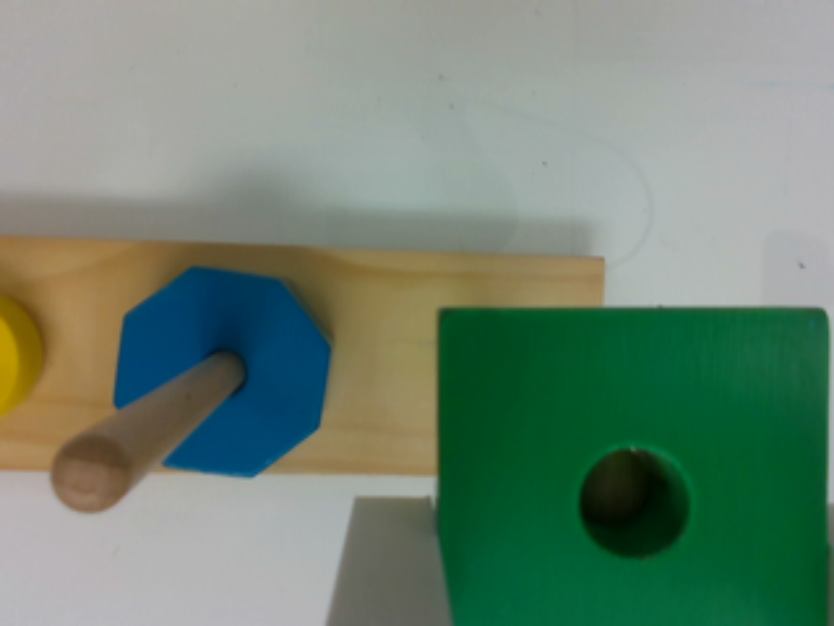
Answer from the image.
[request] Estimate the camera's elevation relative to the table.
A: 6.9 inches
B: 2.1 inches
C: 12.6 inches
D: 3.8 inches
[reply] C
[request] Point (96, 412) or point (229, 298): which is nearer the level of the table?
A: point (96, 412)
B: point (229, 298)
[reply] A
